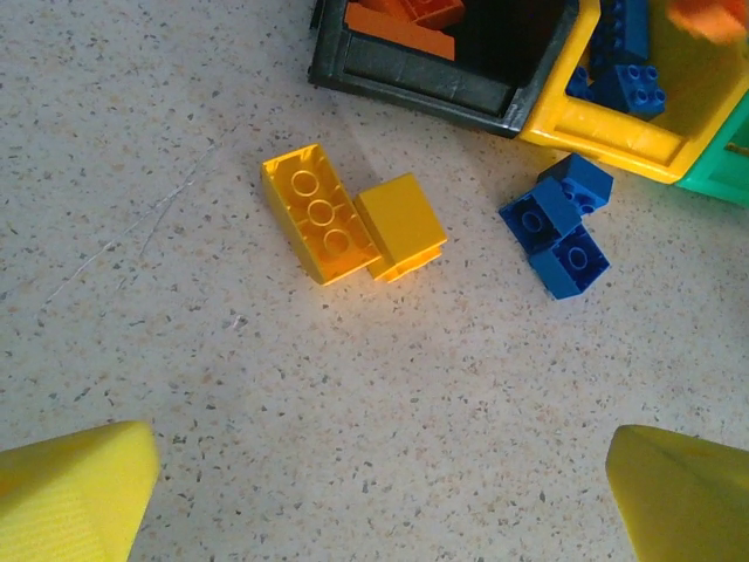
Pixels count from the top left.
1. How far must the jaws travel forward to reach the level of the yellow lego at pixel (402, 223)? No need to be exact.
14cm more.
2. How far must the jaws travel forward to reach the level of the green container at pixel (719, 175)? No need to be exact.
23cm more.
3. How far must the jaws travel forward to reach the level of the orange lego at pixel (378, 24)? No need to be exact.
20cm more.
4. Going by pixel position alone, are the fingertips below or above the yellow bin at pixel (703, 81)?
In the picture, the fingertips are below the yellow bin at pixel (703, 81).
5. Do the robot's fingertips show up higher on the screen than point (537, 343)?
No.
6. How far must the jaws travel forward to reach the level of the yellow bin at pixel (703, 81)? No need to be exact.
24cm more.
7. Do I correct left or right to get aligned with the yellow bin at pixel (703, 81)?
The yellow bin at pixel (703, 81)? right.
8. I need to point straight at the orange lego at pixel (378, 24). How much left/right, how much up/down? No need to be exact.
Roughly 0cm left and 8cm up.
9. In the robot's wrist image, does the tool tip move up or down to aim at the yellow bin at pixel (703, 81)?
The answer is up.
